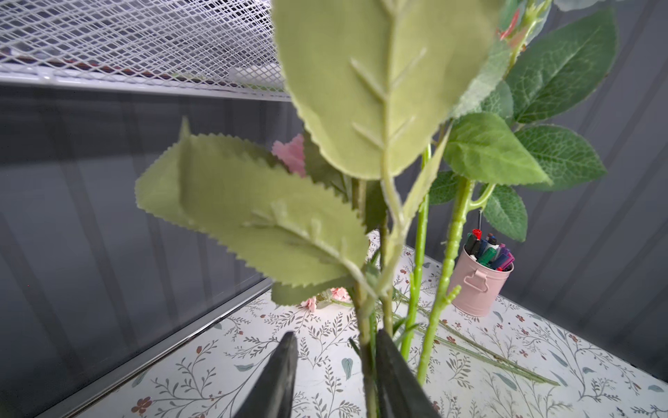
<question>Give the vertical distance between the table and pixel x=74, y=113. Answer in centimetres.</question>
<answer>Measured up from the table, pixel x=74, y=113 is at 31.1 cm.</answer>
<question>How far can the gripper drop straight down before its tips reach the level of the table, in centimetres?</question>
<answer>To bring its tips level with the table, the hand must descend 28.2 cm.</answer>
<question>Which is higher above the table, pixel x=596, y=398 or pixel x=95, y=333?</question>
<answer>The one that's higher is pixel x=95, y=333.</answer>
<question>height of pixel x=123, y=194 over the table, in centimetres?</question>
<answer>Pixel x=123, y=194 is 22.9 cm above the table.</answer>
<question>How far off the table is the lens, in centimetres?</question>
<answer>The camera is 37.0 cm above the table.</answer>
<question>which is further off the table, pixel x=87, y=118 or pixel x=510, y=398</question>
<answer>Of pixel x=87, y=118 and pixel x=510, y=398, pixel x=87, y=118 is higher.</answer>
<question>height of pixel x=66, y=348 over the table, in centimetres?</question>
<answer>Relative to the table, the height of pixel x=66, y=348 is 6.2 cm.</answer>
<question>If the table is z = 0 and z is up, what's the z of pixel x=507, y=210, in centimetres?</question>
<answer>Relative to the table, the height of pixel x=507, y=210 is 32.4 cm.</answer>
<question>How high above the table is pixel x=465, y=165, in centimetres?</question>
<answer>Measured up from the table, pixel x=465, y=165 is at 34.4 cm.</answer>
